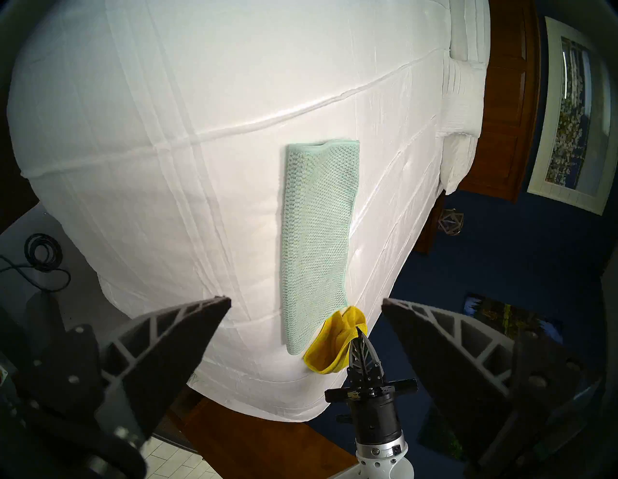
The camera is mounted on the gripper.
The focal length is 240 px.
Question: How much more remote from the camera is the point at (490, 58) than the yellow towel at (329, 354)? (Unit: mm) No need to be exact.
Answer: 861 mm.

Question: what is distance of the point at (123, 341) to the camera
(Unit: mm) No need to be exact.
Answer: 63 mm.

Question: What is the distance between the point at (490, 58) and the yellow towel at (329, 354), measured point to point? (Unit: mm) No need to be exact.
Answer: 2119 mm.

